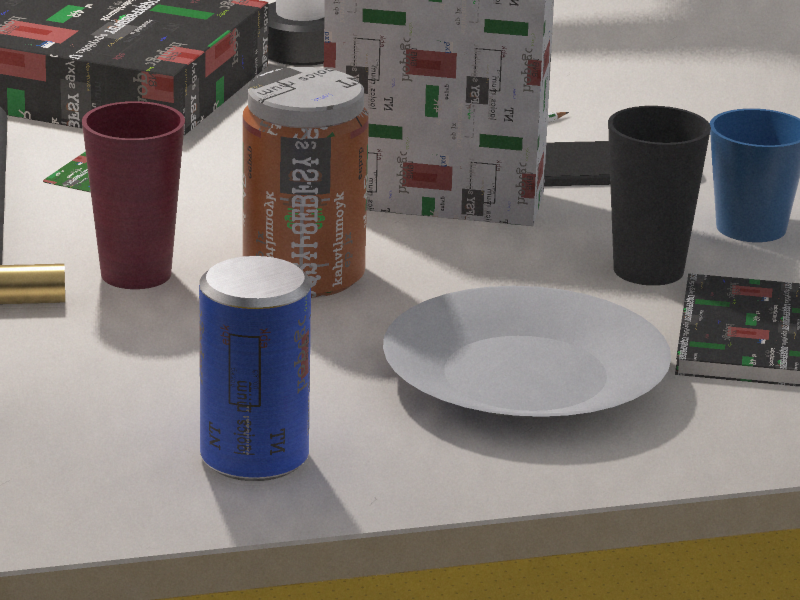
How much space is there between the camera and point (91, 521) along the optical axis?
1.58 m

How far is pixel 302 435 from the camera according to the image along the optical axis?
1.63m

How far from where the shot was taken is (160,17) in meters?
2.19

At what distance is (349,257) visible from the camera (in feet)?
6.09

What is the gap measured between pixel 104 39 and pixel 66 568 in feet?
2.29

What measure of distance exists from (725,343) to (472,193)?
0.879ft

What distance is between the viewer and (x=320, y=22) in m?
2.25

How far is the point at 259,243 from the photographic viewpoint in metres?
1.85

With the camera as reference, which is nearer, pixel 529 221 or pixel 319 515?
pixel 319 515

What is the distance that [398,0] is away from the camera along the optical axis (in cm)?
192.0

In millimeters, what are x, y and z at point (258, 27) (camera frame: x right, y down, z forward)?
(-115, -222, 2217)

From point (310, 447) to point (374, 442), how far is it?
1.58 inches

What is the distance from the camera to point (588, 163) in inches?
81.27

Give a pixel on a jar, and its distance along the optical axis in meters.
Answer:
(307, 174), 1.814 meters

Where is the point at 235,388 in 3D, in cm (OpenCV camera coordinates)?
(-9.7, 5.2, 160.2)

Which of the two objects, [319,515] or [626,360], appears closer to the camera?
[319,515]

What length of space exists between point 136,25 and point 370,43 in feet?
0.98

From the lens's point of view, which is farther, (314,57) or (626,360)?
(314,57)
